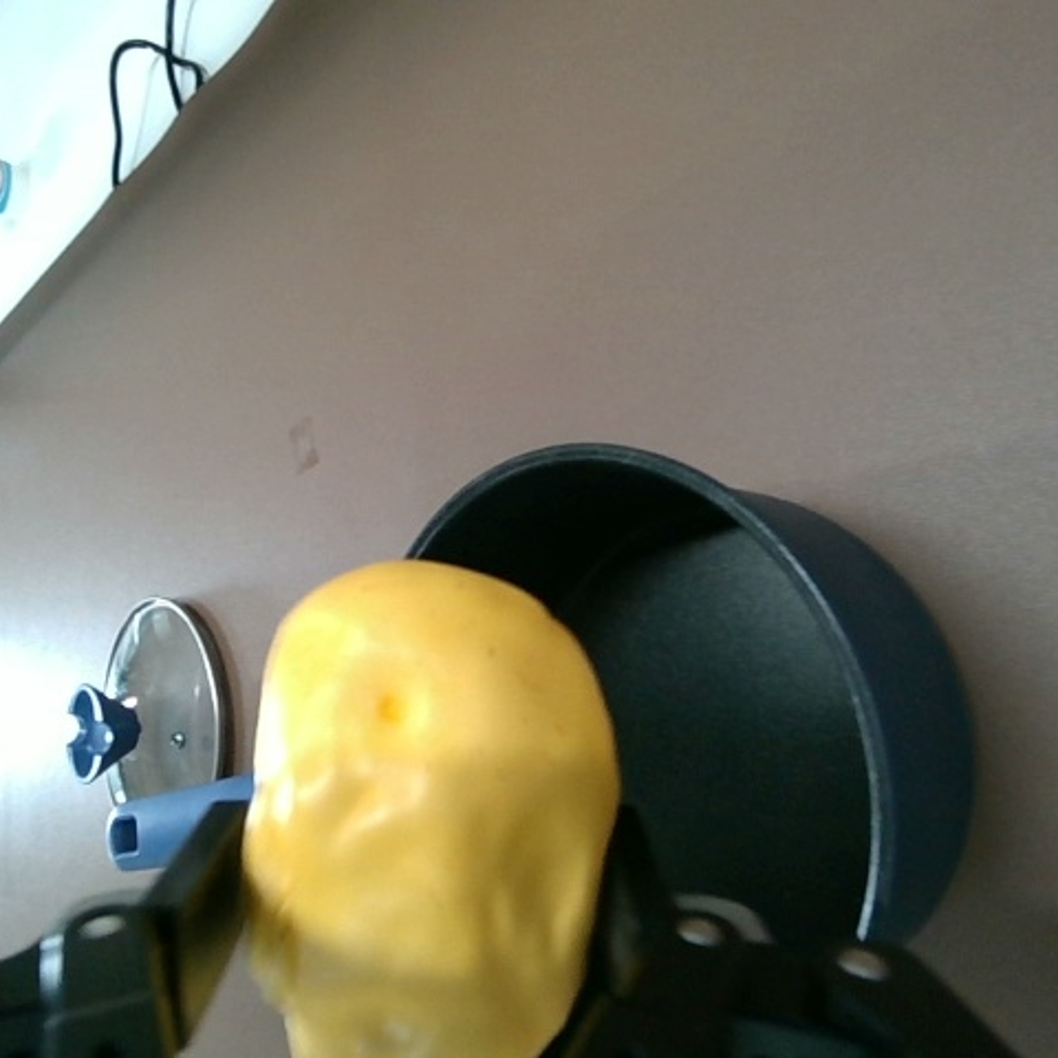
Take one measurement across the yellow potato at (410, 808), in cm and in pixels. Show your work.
Actual span ≈ 5.8 cm
Opposite edges: (252, 808), (616, 808)
Apparent span = 616 - 252 = 364 px
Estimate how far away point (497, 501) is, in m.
0.27
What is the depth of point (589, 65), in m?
0.36
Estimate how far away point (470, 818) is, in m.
0.12
